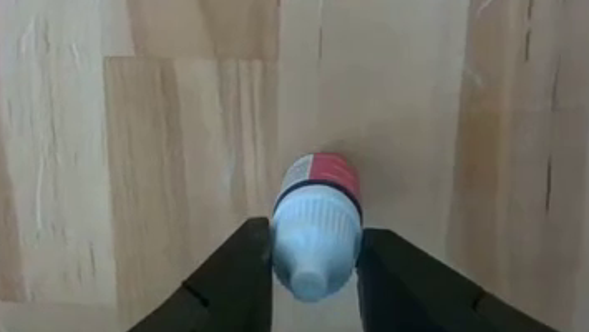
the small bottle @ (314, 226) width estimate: 18 millimeters
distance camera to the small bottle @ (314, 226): 100 millimeters
